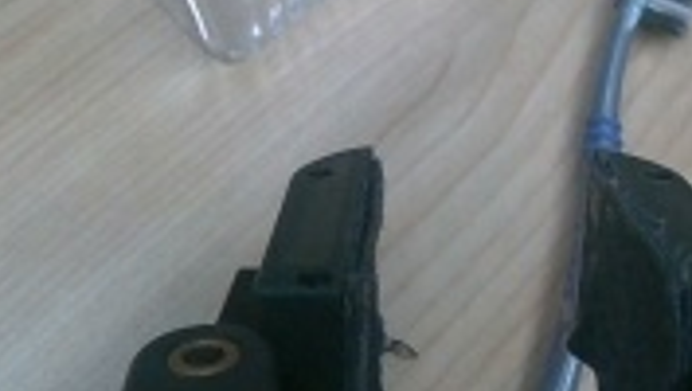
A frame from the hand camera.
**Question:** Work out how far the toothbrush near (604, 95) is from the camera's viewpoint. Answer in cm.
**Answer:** 17.8 centimeters

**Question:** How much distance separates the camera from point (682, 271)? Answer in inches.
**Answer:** 3.0 inches

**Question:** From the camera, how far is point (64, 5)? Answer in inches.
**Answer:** 7.9 inches

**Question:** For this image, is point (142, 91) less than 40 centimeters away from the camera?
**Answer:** yes

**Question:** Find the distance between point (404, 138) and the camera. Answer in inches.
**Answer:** 7.3 inches

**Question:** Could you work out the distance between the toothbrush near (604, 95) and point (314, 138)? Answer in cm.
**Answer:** 6.3 centimeters

